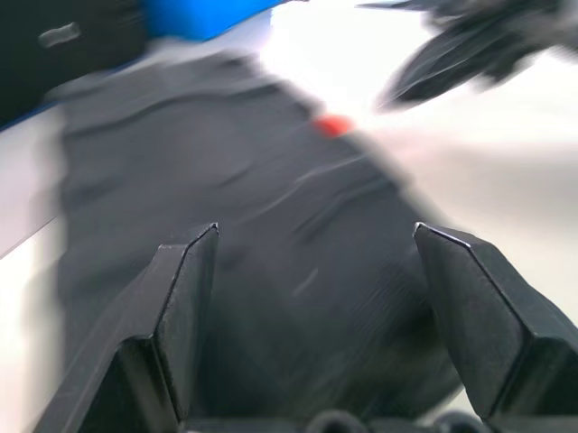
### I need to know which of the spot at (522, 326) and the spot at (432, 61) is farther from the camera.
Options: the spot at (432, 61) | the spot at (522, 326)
the spot at (432, 61)

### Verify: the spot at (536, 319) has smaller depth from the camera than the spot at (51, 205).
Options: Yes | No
Yes

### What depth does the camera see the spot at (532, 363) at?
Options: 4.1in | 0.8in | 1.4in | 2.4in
2.4in

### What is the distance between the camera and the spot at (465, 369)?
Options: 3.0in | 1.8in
3.0in

